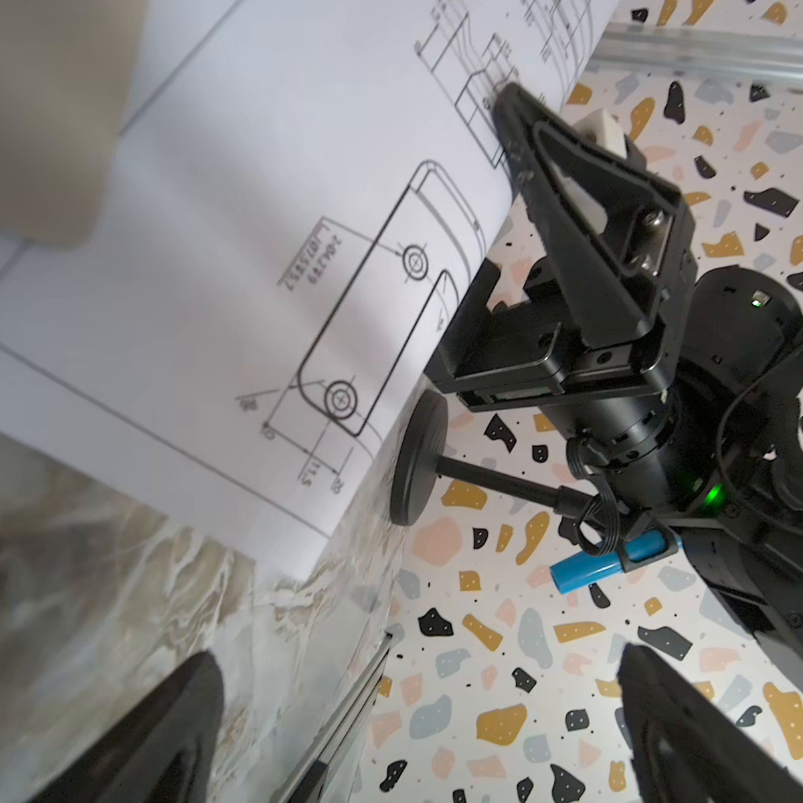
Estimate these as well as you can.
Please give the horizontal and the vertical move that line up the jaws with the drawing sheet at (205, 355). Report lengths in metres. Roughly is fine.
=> 0.04 m to the left, 0.06 m up
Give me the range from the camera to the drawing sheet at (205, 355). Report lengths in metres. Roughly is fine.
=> 0.09 m
